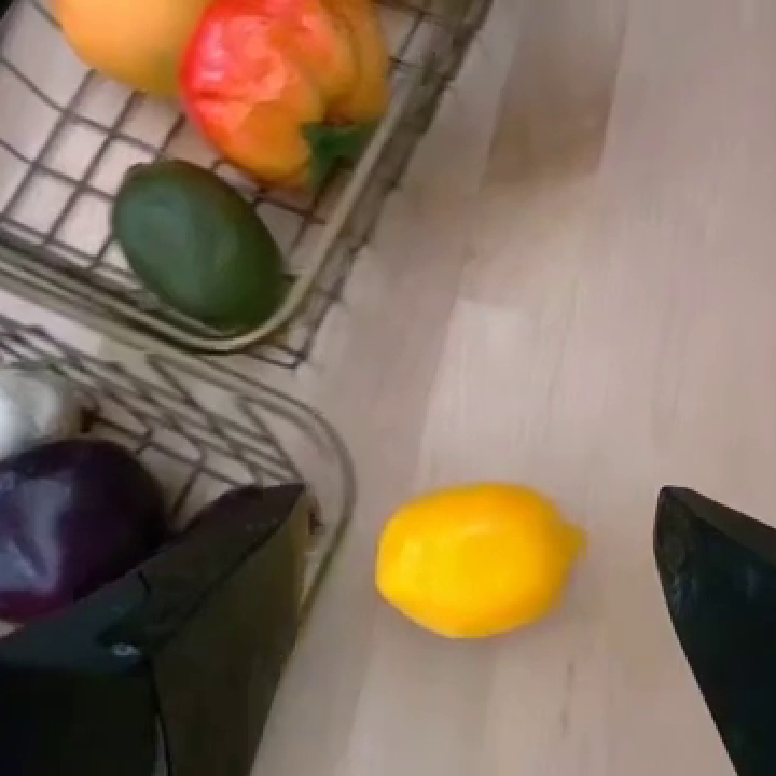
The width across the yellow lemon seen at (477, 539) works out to 6.4 cm.
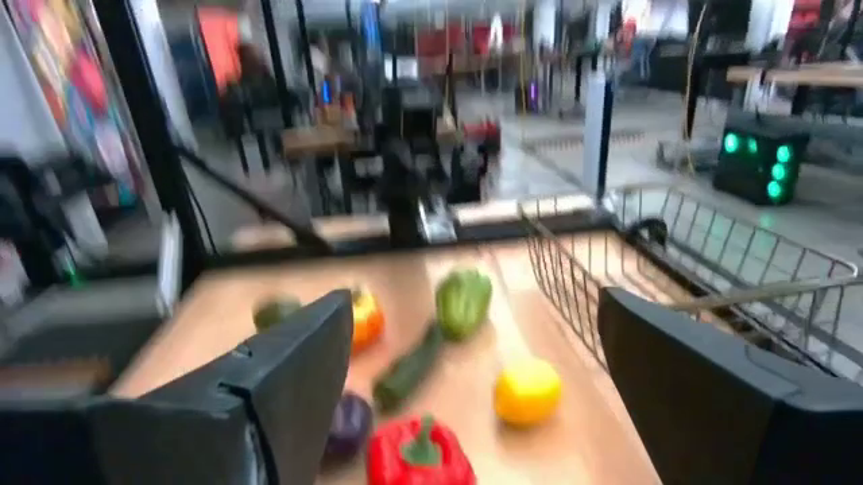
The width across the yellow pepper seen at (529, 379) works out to 6.0 cm.
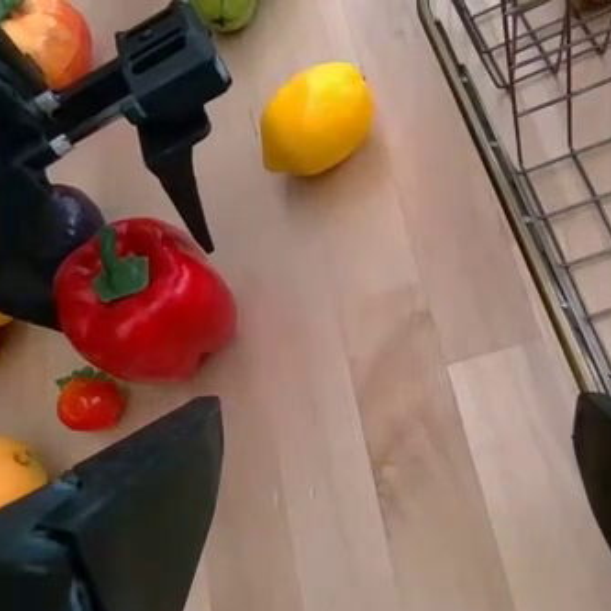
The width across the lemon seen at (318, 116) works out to 6.0 cm.
